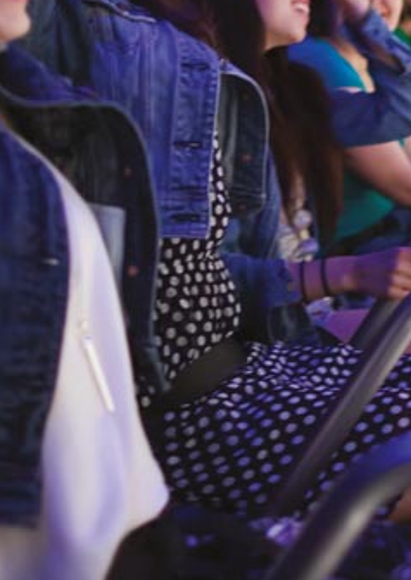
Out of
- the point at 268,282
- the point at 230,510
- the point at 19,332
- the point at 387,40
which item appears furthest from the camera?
the point at 387,40

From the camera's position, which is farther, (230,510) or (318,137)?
(318,137)

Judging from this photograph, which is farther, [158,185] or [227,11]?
[227,11]

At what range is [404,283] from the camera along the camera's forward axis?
1.71 meters

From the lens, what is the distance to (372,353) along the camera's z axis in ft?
4.57

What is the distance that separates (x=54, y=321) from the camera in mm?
985

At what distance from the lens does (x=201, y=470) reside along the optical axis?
1.51 metres

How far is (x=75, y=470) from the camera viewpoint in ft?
3.30

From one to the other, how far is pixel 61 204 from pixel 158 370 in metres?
0.47

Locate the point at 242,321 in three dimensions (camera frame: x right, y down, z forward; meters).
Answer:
(0.05, 0.04, 1.84)

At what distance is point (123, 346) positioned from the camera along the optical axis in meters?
1.08

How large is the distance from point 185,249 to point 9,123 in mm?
382

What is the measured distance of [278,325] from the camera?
1820 mm

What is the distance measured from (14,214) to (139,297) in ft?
1.13

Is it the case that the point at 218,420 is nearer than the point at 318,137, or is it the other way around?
the point at 218,420

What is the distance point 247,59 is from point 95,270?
1.22m

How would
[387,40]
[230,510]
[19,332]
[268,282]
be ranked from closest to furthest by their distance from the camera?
[19,332] → [230,510] → [268,282] → [387,40]

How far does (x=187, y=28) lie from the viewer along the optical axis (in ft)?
6.00

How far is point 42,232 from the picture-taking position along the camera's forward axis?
3.27ft

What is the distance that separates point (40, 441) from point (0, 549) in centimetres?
8

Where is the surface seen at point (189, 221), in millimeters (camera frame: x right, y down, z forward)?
(-20, -84, 1601)

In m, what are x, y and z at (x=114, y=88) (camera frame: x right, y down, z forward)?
(-0.12, -0.26, 1.65)

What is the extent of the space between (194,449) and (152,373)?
0.41ft
